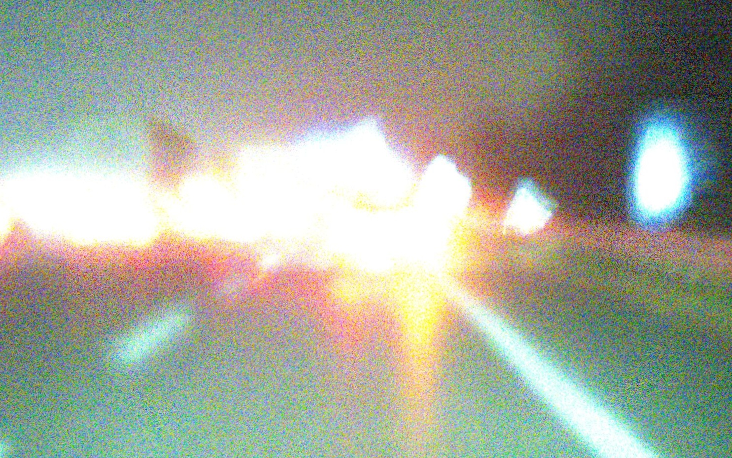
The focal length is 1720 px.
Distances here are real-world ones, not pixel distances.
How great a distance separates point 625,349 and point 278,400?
84.1ft

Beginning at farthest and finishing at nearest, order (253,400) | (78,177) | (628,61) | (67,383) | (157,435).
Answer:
1. (78,177)
2. (628,61)
3. (67,383)
4. (253,400)
5. (157,435)

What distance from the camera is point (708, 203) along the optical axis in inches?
1470

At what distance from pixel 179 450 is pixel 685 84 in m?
28.4

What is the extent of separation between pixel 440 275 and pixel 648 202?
8.64 meters

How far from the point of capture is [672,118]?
37414 mm

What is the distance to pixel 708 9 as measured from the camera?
3713 centimetres

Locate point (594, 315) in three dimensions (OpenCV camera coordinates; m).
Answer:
(5.01, 1.89, 37.67)

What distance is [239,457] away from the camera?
33.6ft

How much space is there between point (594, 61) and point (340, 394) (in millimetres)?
25226

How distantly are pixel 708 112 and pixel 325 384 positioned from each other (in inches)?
980

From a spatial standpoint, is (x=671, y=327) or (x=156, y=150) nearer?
(x=671, y=327)

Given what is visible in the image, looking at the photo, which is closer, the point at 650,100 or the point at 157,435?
the point at 157,435

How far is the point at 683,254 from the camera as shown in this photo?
3747cm

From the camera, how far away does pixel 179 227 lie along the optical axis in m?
61.9

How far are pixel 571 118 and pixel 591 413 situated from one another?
2582 centimetres

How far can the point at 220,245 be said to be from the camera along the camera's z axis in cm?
5650

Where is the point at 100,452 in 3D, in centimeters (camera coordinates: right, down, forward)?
(-160, 133, 1036)

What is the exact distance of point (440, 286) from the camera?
30502 mm

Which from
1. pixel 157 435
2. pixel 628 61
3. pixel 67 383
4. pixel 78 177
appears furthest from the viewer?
pixel 78 177

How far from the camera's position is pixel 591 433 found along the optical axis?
1150 cm

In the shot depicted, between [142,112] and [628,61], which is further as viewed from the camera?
[142,112]

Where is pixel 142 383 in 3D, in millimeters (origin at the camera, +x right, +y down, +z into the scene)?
(-1841, 1257, 14122)
